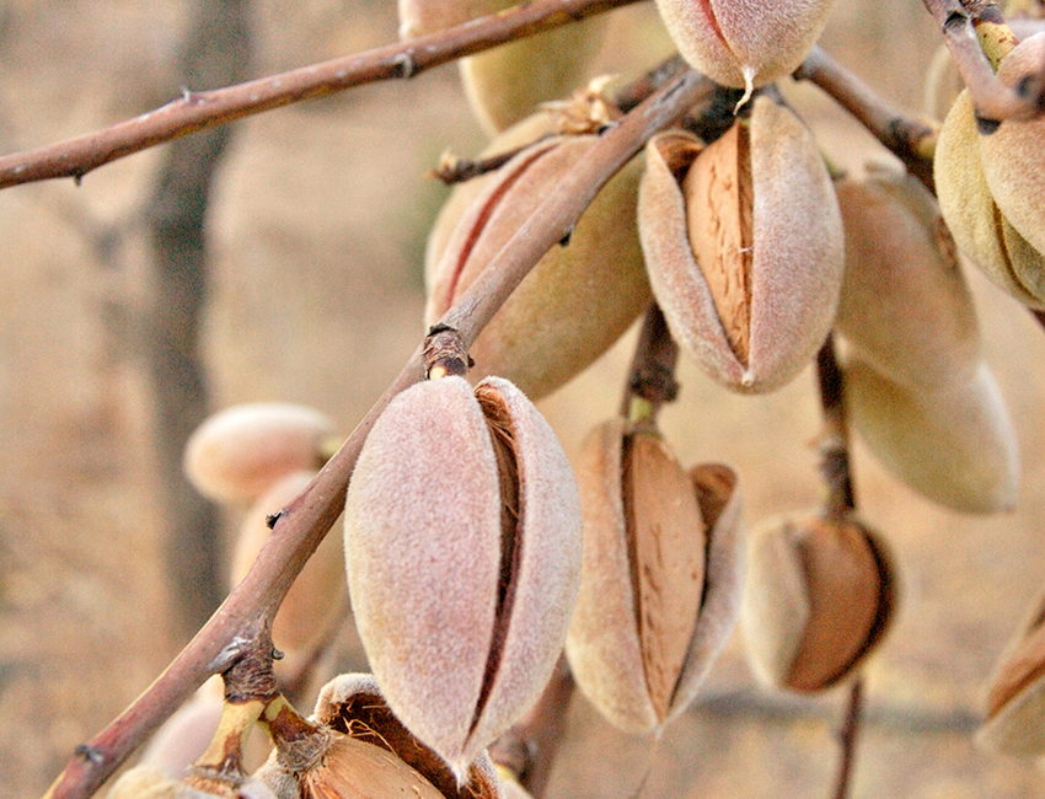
Along the viewing direction, how far away is the hanging almond at (462, 558), in cm? Answer: 15.1
Work out which of the out of focus almond at (815, 600) and the thin twig at (874, 113) is closer to the camera. Answer: thin twig
What's the z-distance of the point at (991, 465) from the camera, in cm? Answer: 22.9
Depth estimate for the point at (379, 487), please. Answer in cm. Answer: 15.3
I need to know which of the point at (638, 434) and the point at (242, 480) is farther from the camera. Answer: point at (242, 480)
how far the thin twig at (874, 113) from the out of focus almond at (815, 600)
Answer in cm. Answer: 7.2
